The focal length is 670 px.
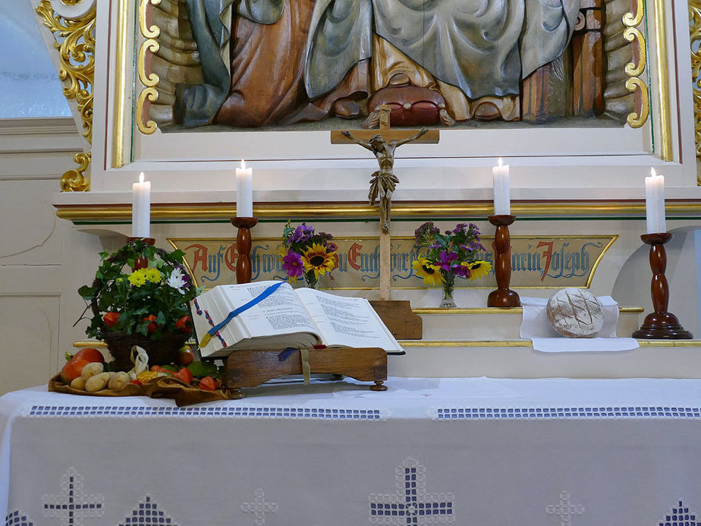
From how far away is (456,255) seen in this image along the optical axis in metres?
2.20

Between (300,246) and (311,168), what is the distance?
46 cm

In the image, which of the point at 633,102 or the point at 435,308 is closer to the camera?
the point at 435,308

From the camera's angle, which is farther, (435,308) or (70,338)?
(70,338)

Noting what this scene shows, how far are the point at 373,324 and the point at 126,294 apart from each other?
2.01 feet

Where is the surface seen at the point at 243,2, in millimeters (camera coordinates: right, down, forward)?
(-448, -1093, 2801)

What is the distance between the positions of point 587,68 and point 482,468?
2027 mm

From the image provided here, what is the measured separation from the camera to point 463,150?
2.61 meters

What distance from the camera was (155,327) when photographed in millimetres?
1615

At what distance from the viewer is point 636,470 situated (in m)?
1.28

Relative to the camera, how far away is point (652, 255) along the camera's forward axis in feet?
7.23

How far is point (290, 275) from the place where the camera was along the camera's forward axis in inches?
85.0

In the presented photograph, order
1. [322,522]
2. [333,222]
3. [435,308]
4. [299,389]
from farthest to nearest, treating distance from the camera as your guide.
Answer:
[333,222], [435,308], [299,389], [322,522]

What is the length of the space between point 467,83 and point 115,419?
6.49ft

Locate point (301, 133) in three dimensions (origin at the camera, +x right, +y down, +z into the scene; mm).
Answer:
(-194, -515, 2645)

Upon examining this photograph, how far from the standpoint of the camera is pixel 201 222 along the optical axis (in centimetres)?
251

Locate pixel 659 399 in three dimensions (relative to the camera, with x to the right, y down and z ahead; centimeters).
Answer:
(63, 28, 137)

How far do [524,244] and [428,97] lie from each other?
28.1 inches

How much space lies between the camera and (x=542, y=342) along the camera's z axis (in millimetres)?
1785

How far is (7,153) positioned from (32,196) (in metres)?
0.27

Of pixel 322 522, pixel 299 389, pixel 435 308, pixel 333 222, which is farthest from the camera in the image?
pixel 333 222

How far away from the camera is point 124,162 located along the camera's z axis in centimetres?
259
